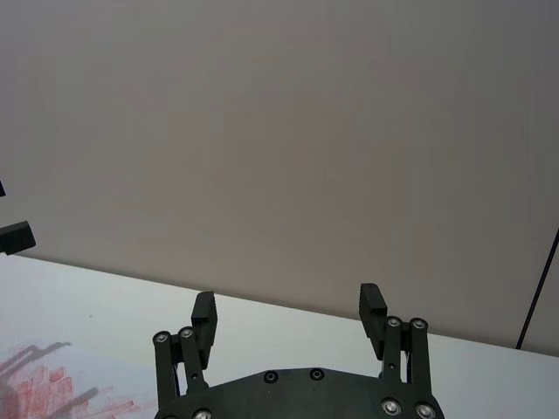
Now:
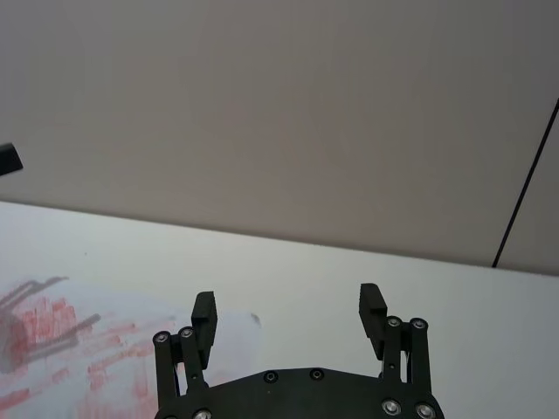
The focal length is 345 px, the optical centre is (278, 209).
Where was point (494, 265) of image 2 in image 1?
[518, 347]
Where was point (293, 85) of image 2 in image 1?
[306, 159]
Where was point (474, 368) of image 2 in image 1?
out of view
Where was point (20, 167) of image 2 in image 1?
[33, 244]
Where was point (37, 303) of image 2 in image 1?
[35, 372]
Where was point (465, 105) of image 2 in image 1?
[478, 184]
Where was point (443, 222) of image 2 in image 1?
[459, 298]
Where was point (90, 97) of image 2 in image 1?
[110, 162]
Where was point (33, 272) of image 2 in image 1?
[36, 336]
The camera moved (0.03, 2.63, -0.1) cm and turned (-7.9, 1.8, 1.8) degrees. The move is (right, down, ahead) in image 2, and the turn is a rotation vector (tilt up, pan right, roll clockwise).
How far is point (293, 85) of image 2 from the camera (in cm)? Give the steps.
Same point in image 1: (306, 159)
Lens distortion: small
Without the rotation = (306, 159) rotated by (7.9, -1.8, -1.8) degrees = (293, 109)
Parallax in y = 109 - 85 = 24 px
Pixels from centre = 109 - 209 = -100 px
Depth = (focal length * move down - pixels from centre * move ahead) / parallax = (345 * 2.63 - (-100) * (-0.1)) / 24 = (907.35 - 10) / 24 = 897.35 / 24 = 37.4 cm
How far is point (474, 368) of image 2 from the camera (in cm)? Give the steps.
Same point in image 1: out of view, so can't triangulate
Depth by eye: about 30.7 cm
